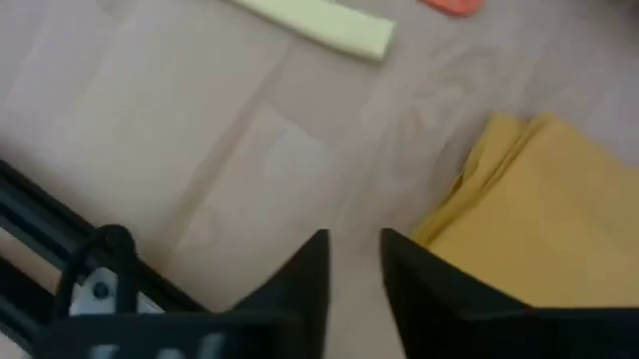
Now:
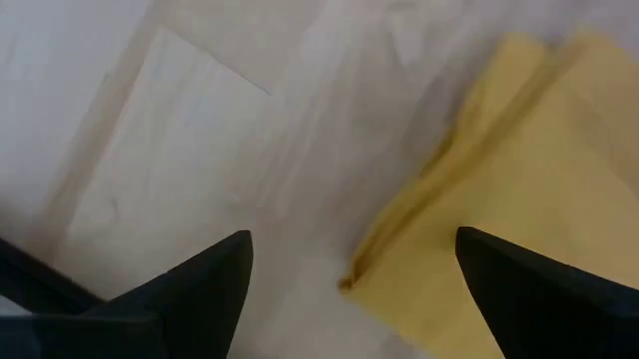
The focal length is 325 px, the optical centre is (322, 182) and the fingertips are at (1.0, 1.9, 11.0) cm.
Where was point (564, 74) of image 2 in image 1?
[535, 140]
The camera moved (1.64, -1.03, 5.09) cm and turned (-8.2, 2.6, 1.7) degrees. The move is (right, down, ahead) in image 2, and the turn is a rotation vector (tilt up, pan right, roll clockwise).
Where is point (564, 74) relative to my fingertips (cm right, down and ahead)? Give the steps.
In image 1: (535, 140)
Lens distortion: small
With the camera's turn undone = (535, 140) rotated by (8.2, -2.6, -1.7) degrees = (519, 87)
Parallax in x = 519 - 564 = -45 px
Pixels from centre = 519 - 322 = 197 px
Depth = (focal length * move right - pixels from centre * move ahead) / parallax = (325 * 1.64 - 197 * 5.09) / (-45) = (533 - 1002.73) / (-45) = -469.73 / (-45) = 10.4 cm
Right of the camera ≈ 7.9 cm
Down from the camera ≈ -3.5 cm
Offset = (right, down, depth) - fingertips = (7.9, -3.5, 10.4) - (1.0, 1.9, 11.0) = (6.9, -5.4, -0.6) cm
Is that point where the fingertips would close? no
